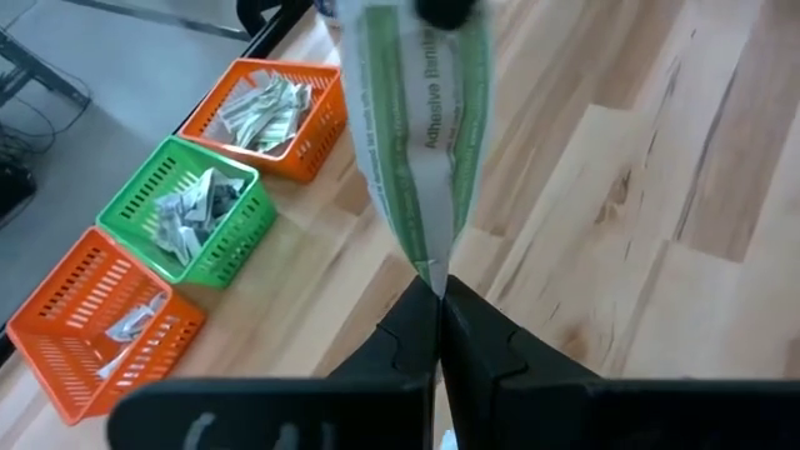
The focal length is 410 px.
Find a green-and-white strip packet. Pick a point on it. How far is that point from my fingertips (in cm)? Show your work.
Where the fingertips would meet: pixel (440, 299), depth ≈ 11.0 cm
Green-and-white strip packet: pixel (419, 138), depth ≈ 8.9 cm
Ahead = object depth - fingertip depth = 8.9 - 11.0 = -2.1 cm
Right of the fingertips ≈ -0.7 cm
Down from the fingertips ≈ -3.9 cm
Distance = sqrt(ahead^2 + right^2 + down^2) = sqrt((-2.1)^2 + (-0.7)^2 + (-3.9)^2) = 4.5 cm
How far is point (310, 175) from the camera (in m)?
0.392
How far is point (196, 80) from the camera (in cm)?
238.0
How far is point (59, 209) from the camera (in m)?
2.159
